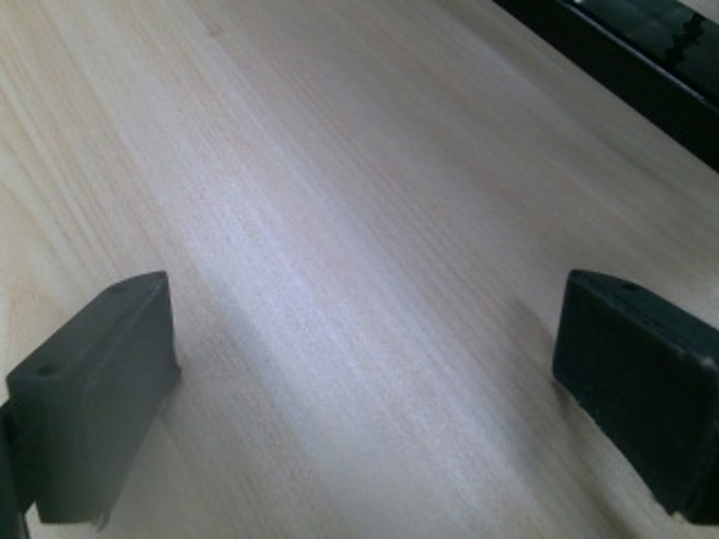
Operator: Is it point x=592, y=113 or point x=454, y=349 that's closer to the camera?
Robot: In the comparison between point x=592, y=113 and point x=454, y=349, the closer to the camera is point x=454, y=349.
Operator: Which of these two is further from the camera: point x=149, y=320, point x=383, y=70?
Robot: Checking point x=149, y=320 against point x=383, y=70, the farther from the camera turns out to be point x=383, y=70.
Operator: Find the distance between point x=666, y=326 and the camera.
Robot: The estimated depth of point x=666, y=326 from the camera is 0.072 meters.
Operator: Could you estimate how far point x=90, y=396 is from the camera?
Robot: Point x=90, y=396 appears at a camera distance of 0.059 meters.
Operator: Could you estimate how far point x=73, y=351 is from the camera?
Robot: Measured from the camera, point x=73, y=351 is 0.062 meters away.
